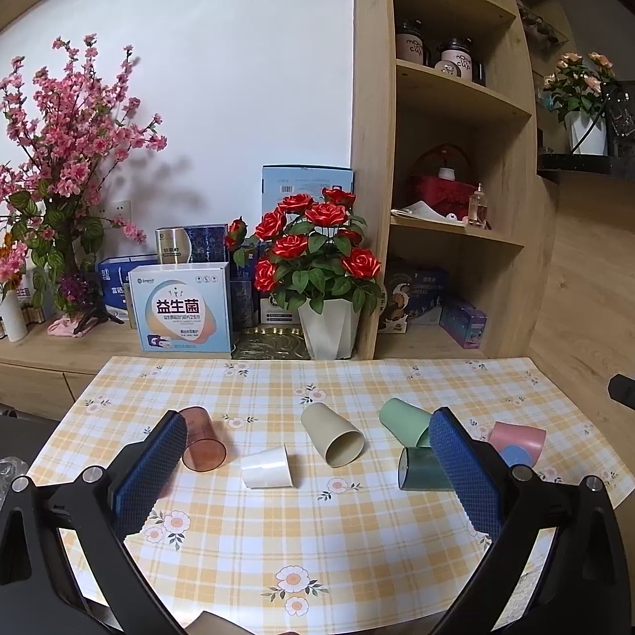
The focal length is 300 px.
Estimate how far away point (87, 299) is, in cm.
85.9
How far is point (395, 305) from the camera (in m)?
0.896
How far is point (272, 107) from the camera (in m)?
0.766
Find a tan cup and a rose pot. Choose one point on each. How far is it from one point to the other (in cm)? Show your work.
Tan cup: at (333, 428), depth ≈ 42.5 cm
Rose pot: at (328, 333), depth ≈ 71.3 cm
Offset across the image ≈ 13.2 cm
Depth offset = 71.3 − 42.5 = 28.8 cm
Total distance = √(offset across the image² + depth offset²) = √(13.2² + 28.8²) = 31.7 cm
